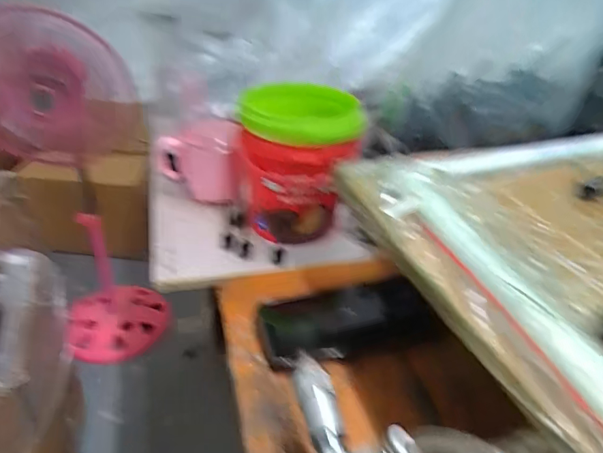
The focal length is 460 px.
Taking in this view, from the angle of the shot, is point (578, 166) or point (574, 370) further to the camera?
point (578, 166)

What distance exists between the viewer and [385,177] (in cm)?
36.5

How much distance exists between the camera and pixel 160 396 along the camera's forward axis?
1.212 meters

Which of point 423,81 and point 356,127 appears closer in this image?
point 356,127

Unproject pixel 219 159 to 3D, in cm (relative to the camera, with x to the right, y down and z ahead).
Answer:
(-9.6, -7.9, 53.6)

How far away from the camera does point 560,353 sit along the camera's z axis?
208mm

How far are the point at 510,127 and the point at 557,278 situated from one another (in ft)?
0.796

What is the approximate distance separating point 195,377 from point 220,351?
0.370 feet

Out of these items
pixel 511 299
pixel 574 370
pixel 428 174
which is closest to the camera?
pixel 574 370

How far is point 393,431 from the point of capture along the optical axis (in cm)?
21.5

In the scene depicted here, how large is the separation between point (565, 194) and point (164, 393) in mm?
1135

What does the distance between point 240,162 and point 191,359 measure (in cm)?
95.4

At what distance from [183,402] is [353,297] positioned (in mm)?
809

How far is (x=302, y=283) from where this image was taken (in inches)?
19.35

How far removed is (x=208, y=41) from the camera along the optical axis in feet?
2.534

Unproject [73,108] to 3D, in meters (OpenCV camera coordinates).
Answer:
(-0.478, -0.248, 0.957)

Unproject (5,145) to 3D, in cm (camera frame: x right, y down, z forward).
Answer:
(-74.9, -20.4, 115.7)

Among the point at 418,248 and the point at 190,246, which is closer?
the point at 418,248

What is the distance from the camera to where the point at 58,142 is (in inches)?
40.97

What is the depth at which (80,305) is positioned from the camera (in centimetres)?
134.7

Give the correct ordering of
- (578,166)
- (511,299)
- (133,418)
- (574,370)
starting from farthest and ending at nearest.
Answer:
(133,418) > (578,166) > (511,299) > (574,370)

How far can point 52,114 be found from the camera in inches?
38.20

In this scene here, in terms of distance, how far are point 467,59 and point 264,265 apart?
327mm
